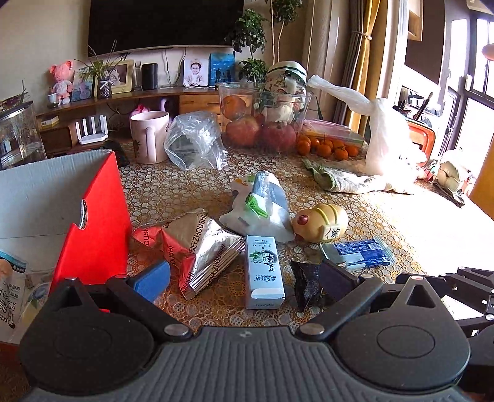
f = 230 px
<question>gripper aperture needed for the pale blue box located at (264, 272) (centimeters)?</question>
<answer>about 3 centimeters</answer>
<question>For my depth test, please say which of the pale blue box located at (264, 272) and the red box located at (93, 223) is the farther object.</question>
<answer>the pale blue box</answer>
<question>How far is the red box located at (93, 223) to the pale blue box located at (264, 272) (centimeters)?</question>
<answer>about 15 centimeters</answer>
